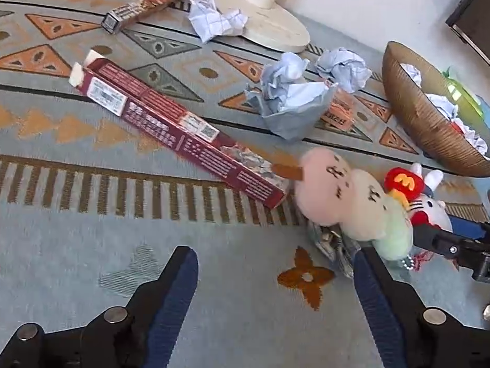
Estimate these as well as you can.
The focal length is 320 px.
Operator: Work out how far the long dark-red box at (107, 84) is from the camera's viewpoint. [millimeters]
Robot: About 186 mm from the camera.
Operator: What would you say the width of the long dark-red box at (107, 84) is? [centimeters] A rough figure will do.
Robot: About 3 cm across.
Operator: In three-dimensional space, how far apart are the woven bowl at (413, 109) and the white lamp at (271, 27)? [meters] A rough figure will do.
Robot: I'd say 0.21 m.
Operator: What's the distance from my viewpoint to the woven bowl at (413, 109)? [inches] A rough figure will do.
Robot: Roughly 14 in from the viewpoint.
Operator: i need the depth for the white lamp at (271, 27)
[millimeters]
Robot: That's 384 mm.
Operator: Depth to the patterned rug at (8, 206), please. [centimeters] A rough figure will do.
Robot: I'd estimate 12 cm.
